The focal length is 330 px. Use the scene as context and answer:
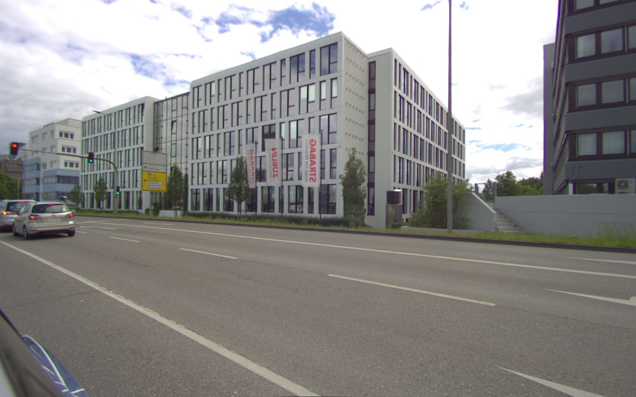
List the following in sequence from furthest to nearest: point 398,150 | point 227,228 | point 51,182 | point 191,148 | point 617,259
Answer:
point 51,182 > point 191,148 > point 398,150 > point 227,228 > point 617,259

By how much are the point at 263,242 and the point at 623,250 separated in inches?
403

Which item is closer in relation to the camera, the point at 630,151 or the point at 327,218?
the point at 630,151

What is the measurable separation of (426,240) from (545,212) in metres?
8.23

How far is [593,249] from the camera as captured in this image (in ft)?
28.0

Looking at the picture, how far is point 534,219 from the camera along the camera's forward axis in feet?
52.7

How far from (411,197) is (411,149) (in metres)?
5.88

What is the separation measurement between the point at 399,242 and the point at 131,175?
5623 centimetres

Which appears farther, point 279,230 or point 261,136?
point 261,136

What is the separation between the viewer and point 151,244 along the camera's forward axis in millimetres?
11586

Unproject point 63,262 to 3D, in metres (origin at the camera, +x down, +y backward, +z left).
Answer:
(1.58, -8.21, 6.20)

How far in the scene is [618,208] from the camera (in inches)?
517

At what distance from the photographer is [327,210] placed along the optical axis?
110 ft

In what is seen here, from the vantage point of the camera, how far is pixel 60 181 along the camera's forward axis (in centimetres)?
7770

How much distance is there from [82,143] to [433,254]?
78.4 meters

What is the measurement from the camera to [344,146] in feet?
110

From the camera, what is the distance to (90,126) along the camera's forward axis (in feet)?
214

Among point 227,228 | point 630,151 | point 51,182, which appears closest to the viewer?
point 227,228

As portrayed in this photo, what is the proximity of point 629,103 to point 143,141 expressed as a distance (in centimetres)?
5881

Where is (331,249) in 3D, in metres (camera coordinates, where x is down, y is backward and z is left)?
(1.49, -9.73, -0.54)

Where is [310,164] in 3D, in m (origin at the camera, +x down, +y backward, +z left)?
(-2.41, -25.21, 0.20)

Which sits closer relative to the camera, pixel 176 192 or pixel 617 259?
pixel 617 259

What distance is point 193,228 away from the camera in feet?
62.5
